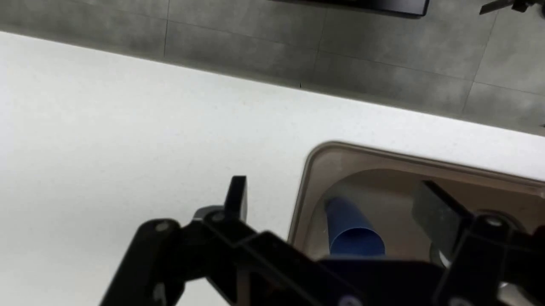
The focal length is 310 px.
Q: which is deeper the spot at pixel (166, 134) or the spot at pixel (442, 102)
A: The spot at pixel (442, 102).
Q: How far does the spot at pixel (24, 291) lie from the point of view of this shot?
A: Roughly 52.1 cm.
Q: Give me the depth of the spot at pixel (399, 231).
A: Roughly 65.3 cm.
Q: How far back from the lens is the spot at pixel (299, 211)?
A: Roughly 44.9 cm.
